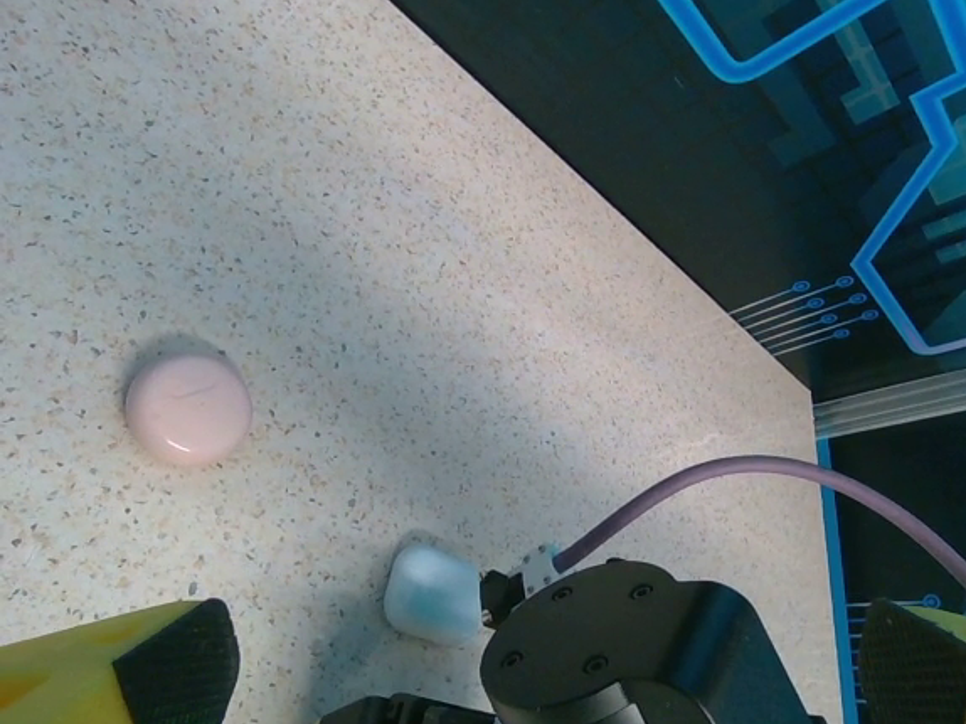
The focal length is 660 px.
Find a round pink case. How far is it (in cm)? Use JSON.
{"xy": [187, 403], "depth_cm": 27.1}
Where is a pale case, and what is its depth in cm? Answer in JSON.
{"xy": [435, 591], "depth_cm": 33.7}
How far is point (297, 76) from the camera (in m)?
0.379
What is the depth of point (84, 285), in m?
0.271
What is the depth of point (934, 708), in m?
0.078
